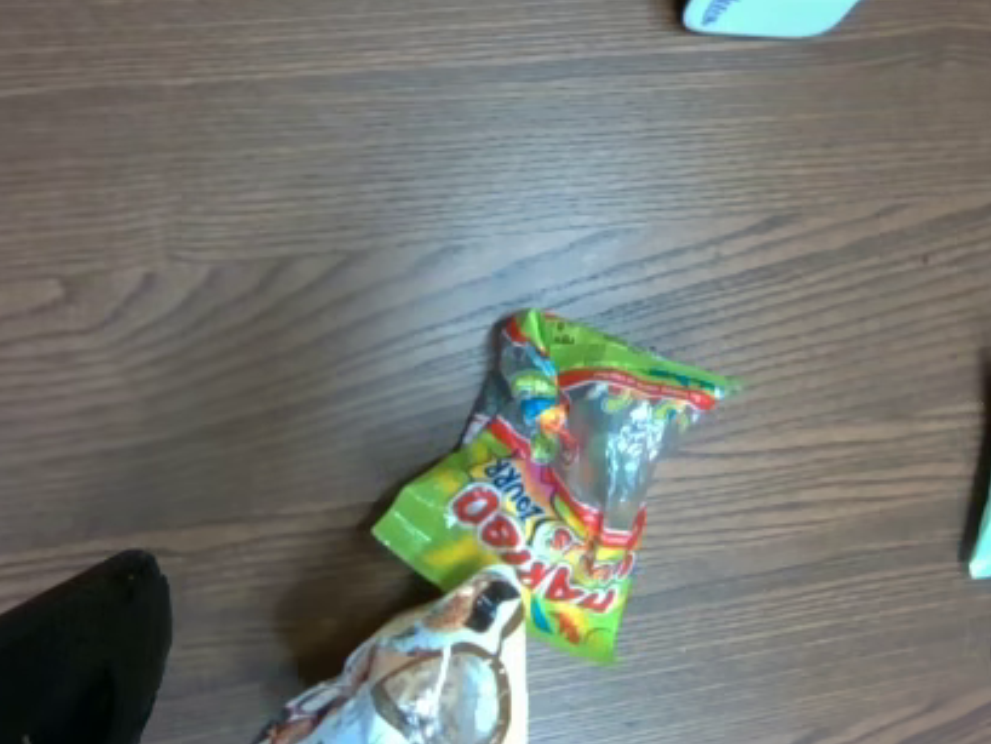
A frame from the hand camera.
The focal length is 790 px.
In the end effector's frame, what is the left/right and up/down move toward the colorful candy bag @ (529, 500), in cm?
left: 2.1 centimeters; down: 16.5 centimeters
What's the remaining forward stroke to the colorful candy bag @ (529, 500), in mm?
222 millimeters
